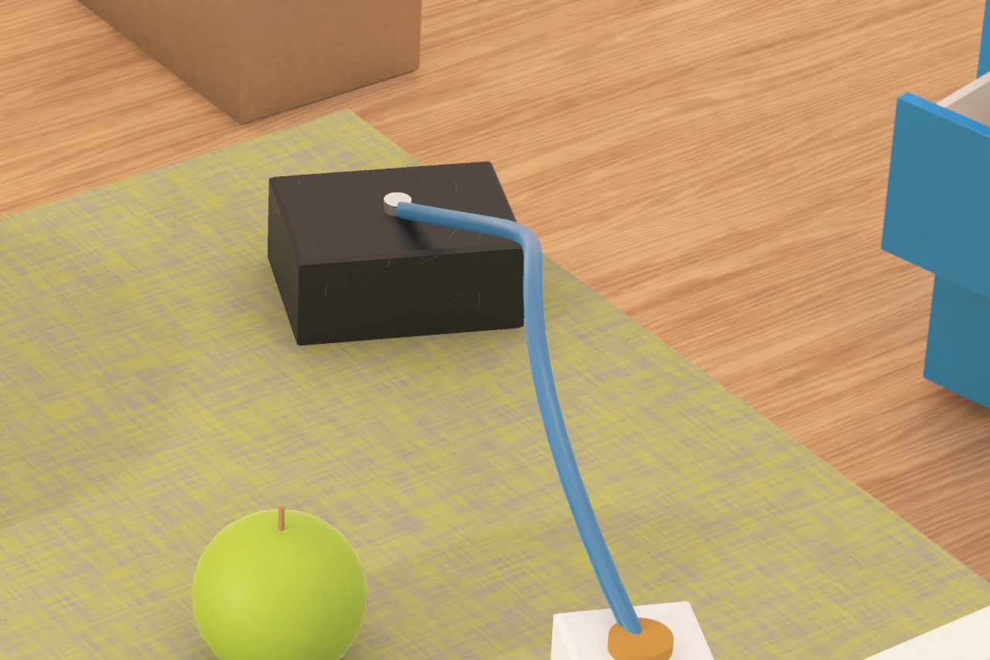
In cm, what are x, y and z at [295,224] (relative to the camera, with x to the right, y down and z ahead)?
(-8.8, -4.6, 190.7)

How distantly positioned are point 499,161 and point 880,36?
402 millimetres

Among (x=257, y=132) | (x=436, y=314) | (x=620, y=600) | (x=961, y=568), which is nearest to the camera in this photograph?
(x=620, y=600)

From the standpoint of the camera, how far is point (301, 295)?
1890 mm

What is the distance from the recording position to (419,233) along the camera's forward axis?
1906 millimetres

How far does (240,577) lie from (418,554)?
5.12 inches

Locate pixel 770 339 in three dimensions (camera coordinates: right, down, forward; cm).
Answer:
(20.9, 0.7, 328.0)

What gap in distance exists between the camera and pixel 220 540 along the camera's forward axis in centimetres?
168.3

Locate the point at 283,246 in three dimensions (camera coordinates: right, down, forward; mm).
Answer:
(-94, -37, 1919)

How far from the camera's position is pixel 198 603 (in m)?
1.680

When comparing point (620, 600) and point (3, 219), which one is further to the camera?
point (3, 219)

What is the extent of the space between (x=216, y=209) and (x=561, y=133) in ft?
5.065

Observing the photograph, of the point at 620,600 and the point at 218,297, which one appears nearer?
the point at 620,600

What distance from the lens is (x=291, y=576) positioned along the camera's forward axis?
5.456 feet

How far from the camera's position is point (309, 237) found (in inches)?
74.73

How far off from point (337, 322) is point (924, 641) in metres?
0.649

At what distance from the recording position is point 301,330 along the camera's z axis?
6.234 ft

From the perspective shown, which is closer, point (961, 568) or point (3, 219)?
point (961, 568)

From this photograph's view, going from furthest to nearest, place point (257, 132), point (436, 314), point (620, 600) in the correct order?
point (257, 132) → point (436, 314) → point (620, 600)

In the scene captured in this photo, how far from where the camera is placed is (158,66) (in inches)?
141.59

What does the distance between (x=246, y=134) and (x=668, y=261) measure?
0.378m

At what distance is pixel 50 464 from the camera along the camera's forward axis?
5.972 ft

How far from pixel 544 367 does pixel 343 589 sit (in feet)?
0.440
